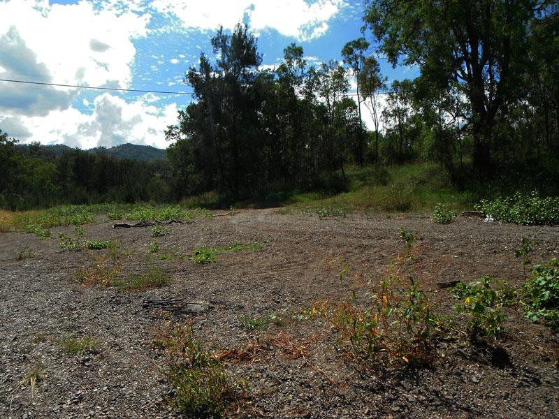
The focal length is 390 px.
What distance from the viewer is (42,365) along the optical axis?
3.22m

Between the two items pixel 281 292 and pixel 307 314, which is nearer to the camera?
pixel 307 314

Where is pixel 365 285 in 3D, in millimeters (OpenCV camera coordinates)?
(1034, 924, 4742)

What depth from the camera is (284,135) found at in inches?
1152

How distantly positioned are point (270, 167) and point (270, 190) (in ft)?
23.1

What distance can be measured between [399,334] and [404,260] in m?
2.22

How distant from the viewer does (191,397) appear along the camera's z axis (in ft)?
8.50

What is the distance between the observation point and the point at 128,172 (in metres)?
55.9

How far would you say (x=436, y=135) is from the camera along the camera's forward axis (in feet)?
47.2

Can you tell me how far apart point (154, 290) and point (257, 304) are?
1654 millimetres

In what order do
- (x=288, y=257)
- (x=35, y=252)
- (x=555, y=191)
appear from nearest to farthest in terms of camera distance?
(x=288, y=257), (x=35, y=252), (x=555, y=191)

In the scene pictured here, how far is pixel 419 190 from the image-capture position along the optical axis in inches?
602

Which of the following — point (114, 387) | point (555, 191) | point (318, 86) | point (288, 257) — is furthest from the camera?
point (318, 86)

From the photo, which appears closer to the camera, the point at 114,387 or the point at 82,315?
the point at 114,387

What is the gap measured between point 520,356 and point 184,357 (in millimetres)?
2590

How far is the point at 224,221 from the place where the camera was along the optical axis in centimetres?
1306

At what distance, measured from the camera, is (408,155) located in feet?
100

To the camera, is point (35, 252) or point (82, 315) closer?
point (82, 315)

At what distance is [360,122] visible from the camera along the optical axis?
103 ft

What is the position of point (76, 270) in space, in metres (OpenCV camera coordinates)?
(-3.55, 1.07, 6.87)

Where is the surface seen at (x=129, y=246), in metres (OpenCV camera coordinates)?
(-3.57, 0.89, 9.35)

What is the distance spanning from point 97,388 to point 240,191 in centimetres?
2321

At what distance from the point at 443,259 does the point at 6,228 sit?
50.7 ft
